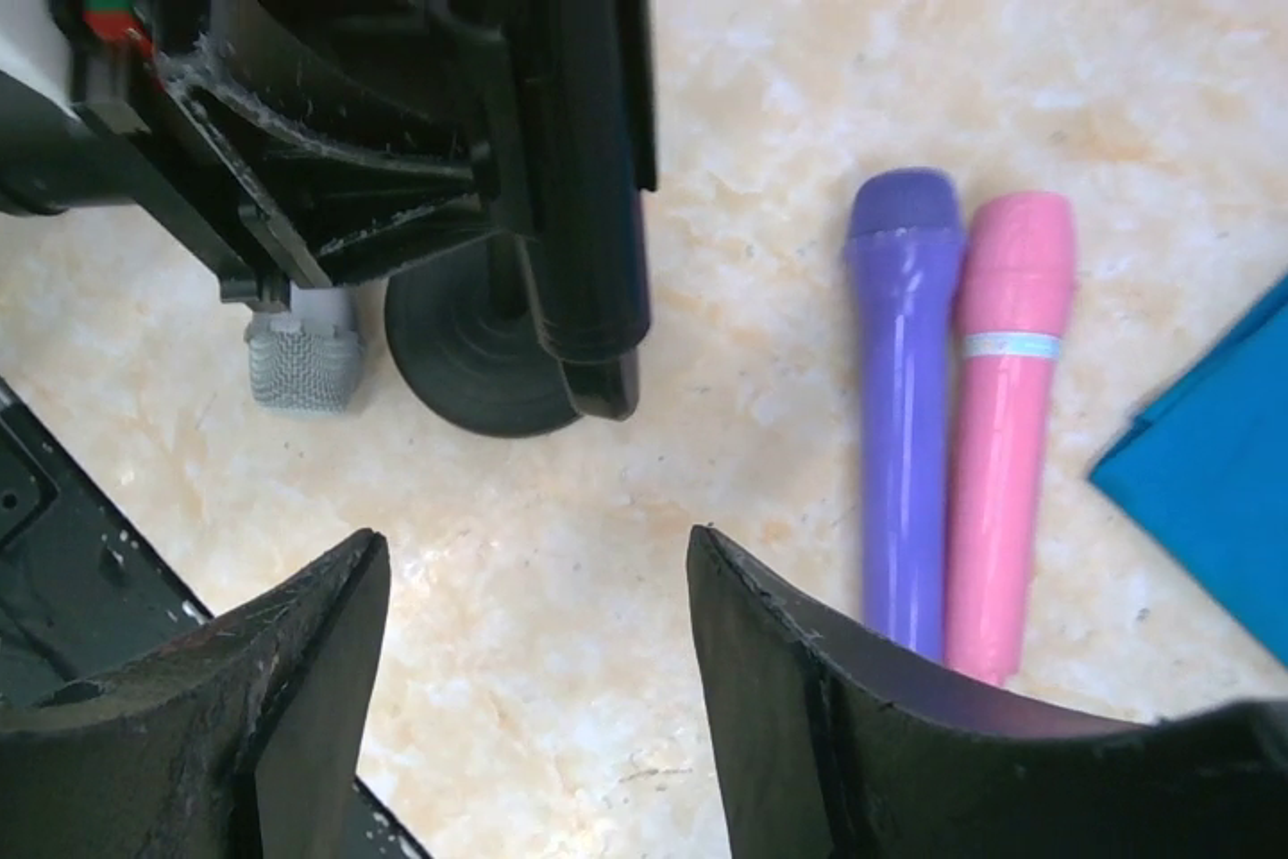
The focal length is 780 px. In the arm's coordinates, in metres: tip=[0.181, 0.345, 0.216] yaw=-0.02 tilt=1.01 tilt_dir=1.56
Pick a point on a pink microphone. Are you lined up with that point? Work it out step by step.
Pink microphone: pixel (1018, 269)
Going straight down, the gripper lands at: (546, 543)
Offset right in the picture: about 0.193 m
Offset up in the picture: about 0.112 m
Picture right, in the arm's axes = (cos(yaw), sin(yaw)) = (cos(-0.02), sin(-0.02)) = (1.000, -0.020)
Picture up, in the arm's axes = (-sin(yaw), cos(yaw)) = (0.020, 1.000)
Move = offset right * picture right + offset up * picture up = 0.193 * (1.000, -0.020) + 0.112 * (0.020, 1.000) = (0.195, 0.108) m
New position = tip + move = (0.181, 0.345) + (0.195, 0.108) = (0.376, 0.453) m
Distance to move = sqrt(0.195^2 + 0.108^2) = 0.223 m
Lined up (within 0.02 m)? 0.223 >= 0.02, so no
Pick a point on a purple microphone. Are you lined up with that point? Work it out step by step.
Purple microphone: pixel (902, 251)
Going straight down, the gripper lands at: (546, 543)
Offset right in the picture: about 0.143 m
Offset up in the picture: about 0.118 m
Picture right, in the arm's axes = (cos(yaw), sin(yaw)) = (cos(-0.02), sin(-0.02)) = (1.000, -0.020)
Picture up, in the arm's axes = (-sin(yaw), cos(yaw)) = (0.020, 1.000)
Move = offset right * picture right + offset up * picture up = 0.143 * (1.000, -0.020) + 0.118 * (0.020, 1.000) = (0.145, 0.115) m
New position = tip + move = (0.181, 0.345) + (0.145, 0.115) = (0.326, 0.460) m
Distance to move = sqrt(0.145^2 + 0.115^2) = 0.185 m
Lined up (within 0.02 m)? 0.185 >= 0.02, so no
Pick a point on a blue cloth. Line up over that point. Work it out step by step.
Blue cloth: pixel (1208, 473)
Going straight down, the gripper lands at: (546, 543)
Offset right in the picture: about 0.287 m
Offset up in the picture: about 0.032 m
Picture right, in the arm's axes = (cos(yaw), sin(yaw)) = (cos(-0.02), sin(-0.02)) = (1.000, -0.020)
Picture up, in the arm's axes = (-sin(yaw), cos(yaw)) = (0.020, 1.000)
Move = offset right * picture right + offset up * picture up = 0.287 * (1.000, -0.020) + 0.032 * (0.020, 1.000) = (0.288, 0.026) m
New position = tip + move = (0.181, 0.345) + (0.288, 0.026) = (0.469, 0.371) m
Distance to move = sqrt(0.288^2 + 0.026^2) = 0.289 m
Lined up to begin with (within 0.02 m)? 0.289 >= 0.02, so no
